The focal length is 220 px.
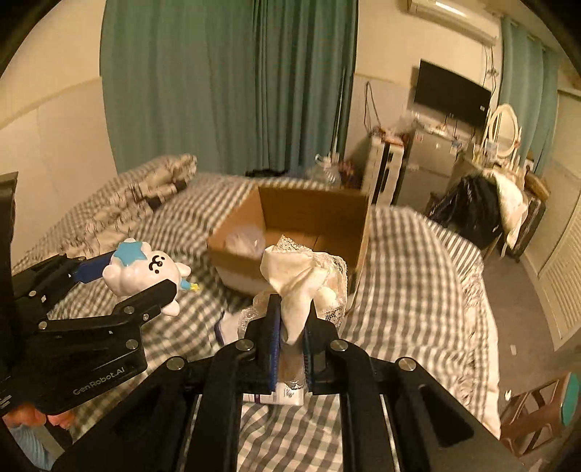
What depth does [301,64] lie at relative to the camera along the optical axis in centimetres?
160.1

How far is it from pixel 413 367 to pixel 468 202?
1.21 m

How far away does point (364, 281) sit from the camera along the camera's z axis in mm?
381

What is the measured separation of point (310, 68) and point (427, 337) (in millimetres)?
2192

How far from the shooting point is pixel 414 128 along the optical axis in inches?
54.71

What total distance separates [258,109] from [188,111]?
1.00 m

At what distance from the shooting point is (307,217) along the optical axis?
0.45 metres

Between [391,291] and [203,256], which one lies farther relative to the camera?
[203,256]

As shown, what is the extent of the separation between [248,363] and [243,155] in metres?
2.22

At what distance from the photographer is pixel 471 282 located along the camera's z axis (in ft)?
1.40

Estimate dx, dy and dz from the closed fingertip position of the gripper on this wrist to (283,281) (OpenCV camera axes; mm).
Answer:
(-5, -14, 0)

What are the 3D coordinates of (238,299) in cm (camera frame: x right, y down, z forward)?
(-9.2, 10.0, 38.5)

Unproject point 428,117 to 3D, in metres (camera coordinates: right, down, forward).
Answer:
(1.229, -1.122, 1.470)

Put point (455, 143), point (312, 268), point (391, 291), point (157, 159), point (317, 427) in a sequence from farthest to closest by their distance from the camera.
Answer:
1. point (455, 143)
2. point (157, 159)
3. point (391, 291)
4. point (317, 427)
5. point (312, 268)

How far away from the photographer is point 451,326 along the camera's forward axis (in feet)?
0.87

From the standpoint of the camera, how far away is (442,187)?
1.50 metres

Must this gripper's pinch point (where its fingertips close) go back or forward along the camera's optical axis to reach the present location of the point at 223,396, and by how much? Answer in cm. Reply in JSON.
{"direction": "back", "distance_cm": 7.8}

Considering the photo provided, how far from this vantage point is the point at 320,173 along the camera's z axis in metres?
1.57

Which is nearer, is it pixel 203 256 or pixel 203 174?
pixel 203 256

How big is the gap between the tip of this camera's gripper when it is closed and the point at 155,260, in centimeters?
10.7

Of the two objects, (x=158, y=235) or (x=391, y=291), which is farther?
(x=158, y=235)

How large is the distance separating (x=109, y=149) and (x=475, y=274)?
1.43m

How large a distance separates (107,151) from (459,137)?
2.56 m

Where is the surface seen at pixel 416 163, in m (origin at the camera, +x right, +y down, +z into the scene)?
(0.984, -0.625, 1.462)

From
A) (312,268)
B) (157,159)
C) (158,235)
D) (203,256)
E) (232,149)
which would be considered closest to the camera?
(312,268)

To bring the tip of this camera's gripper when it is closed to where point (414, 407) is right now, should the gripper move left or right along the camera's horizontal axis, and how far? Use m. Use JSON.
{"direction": "right", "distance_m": 0.035}

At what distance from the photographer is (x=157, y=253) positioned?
6.02 inches
